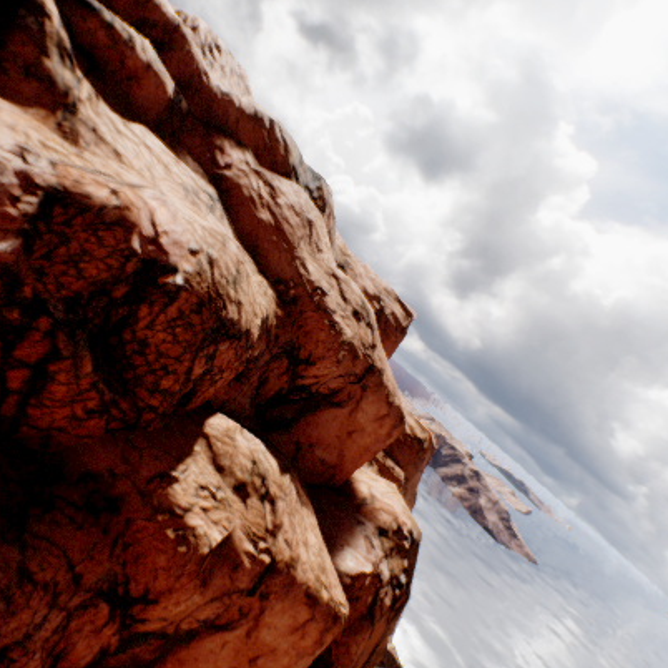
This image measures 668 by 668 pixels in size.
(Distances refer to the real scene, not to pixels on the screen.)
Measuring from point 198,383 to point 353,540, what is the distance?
61.1 ft

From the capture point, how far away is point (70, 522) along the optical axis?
55.9 ft

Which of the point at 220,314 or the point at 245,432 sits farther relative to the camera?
the point at 245,432

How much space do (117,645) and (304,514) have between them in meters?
11.4

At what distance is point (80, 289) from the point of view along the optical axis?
16.0 m

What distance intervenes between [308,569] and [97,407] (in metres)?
13.7

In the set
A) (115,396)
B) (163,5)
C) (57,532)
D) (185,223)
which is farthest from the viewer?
(163,5)

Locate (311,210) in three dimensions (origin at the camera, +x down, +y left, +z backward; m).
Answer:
(-8.04, 1.65, -34.70)

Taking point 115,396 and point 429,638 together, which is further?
point 429,638

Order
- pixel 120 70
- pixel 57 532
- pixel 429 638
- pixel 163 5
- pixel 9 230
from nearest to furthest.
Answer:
pixel 9 230, pixel 57 532, pixel 120 70, pixel 163 5, pixel 429 638

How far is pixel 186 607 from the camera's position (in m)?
19.5

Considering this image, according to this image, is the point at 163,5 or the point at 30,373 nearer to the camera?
the point at 30,373

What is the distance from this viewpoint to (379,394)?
37.5 meters

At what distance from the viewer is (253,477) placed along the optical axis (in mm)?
23786

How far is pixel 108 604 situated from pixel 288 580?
8647 millimetres

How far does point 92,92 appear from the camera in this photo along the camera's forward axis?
21.8 meters

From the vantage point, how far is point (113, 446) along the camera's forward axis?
18.9 meters

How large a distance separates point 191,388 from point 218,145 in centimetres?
1542

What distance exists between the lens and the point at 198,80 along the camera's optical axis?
28856mm

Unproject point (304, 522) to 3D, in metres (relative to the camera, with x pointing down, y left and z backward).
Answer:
(9.80, 1.65, -27.51)

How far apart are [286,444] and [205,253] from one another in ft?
60.8

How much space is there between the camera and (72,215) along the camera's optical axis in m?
16.3

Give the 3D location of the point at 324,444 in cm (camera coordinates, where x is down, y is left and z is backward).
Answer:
(761, 83, -3665)
